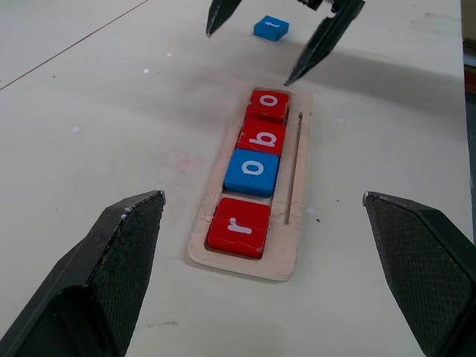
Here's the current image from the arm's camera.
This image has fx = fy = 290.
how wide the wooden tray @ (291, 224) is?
Looks like 6.0 centimeters.

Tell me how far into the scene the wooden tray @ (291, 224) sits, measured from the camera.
I'd say 16.6 centimeters.

